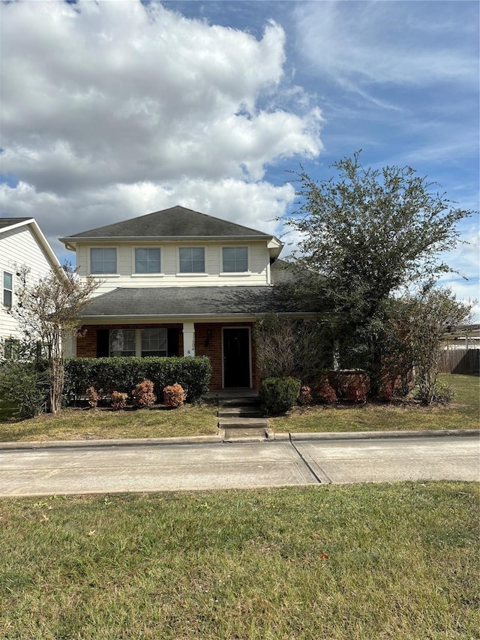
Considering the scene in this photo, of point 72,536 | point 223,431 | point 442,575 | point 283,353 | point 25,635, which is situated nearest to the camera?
point 25,635

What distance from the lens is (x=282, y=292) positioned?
15188 millimetres

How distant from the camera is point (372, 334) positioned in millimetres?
12305

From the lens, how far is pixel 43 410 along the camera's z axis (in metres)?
11.2

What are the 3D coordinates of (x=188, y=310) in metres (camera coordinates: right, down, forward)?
(-1.63, -0.31, 13.91)

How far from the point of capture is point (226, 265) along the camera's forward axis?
658 inches

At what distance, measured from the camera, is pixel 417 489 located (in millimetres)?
5090

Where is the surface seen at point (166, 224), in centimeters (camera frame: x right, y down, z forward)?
(-294, -379, 1741)

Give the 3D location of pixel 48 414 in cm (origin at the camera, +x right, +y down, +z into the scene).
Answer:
(-483, 238, 1102)

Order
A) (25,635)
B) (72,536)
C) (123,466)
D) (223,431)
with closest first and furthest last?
1. (25,635)
2. (72,536)
3. (123,466)
4. (223,431)

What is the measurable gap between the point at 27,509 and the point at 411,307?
10439 millimetres

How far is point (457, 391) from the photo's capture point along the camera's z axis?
48.6 feet

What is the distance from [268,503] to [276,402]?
6.17 m

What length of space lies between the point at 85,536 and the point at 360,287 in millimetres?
10103

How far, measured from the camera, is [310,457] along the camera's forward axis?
23.9 feet

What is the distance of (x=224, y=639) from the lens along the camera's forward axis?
8.16 ft

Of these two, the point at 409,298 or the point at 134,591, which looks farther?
the point at 409,298

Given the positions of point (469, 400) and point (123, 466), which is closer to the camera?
point (123, 466)

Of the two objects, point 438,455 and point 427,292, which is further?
point 427,292

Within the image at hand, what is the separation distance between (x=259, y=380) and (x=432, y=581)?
9.69 meters

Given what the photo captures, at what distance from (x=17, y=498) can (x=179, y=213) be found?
15.1 m

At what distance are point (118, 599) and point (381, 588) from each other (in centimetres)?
177

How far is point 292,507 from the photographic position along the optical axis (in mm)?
4500
